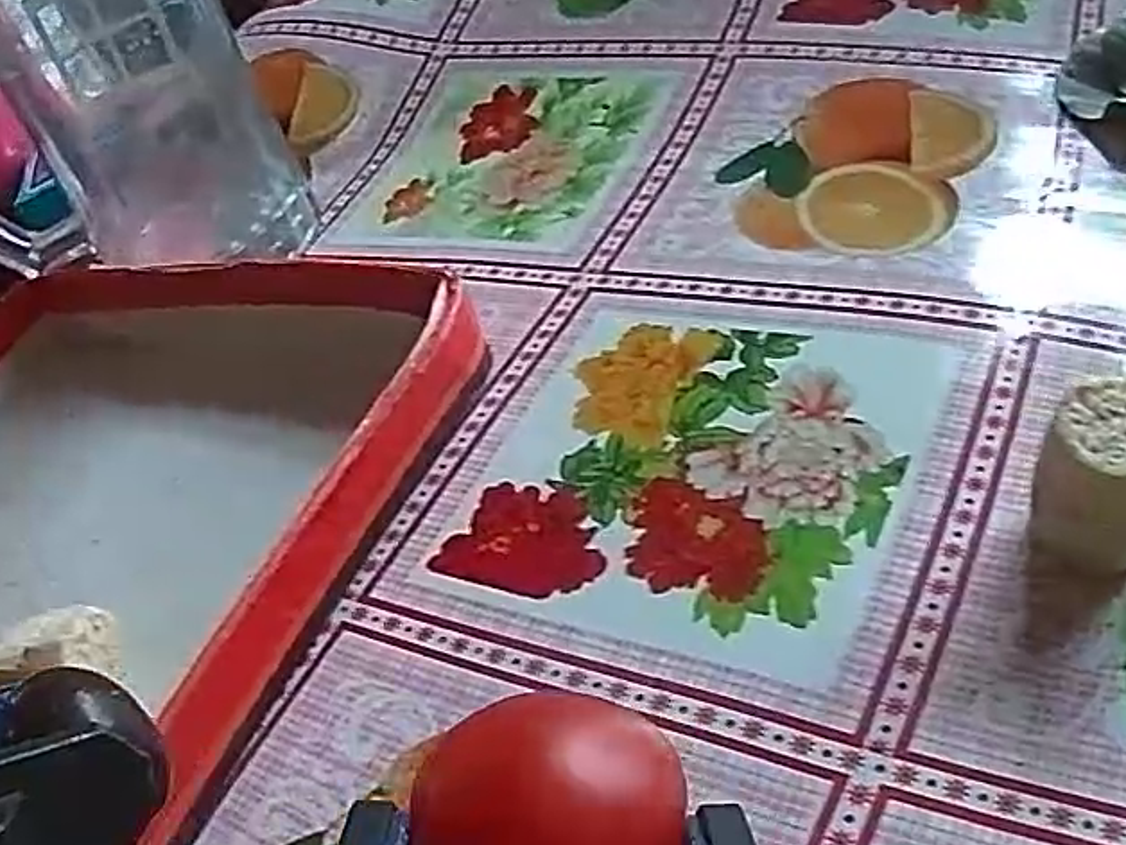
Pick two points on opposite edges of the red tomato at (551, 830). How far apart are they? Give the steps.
True size ≈ 2.9 cm
Edge pixels: (411, 830), (684, 830)
Size in pixels = 684 - 411 = 273 px
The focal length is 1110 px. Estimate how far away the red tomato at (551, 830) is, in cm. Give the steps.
Distance = focal length * true size / size in pixels = 1110 * 2.9 / 273 = 11.8 cm
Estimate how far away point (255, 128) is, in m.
0.344
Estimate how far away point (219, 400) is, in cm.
31.7
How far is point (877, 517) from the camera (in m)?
0.219
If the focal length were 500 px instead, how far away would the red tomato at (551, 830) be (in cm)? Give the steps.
Distance = focal length * true size / size in pixels = 500 * 2.9 / 273 = 5.3 cm
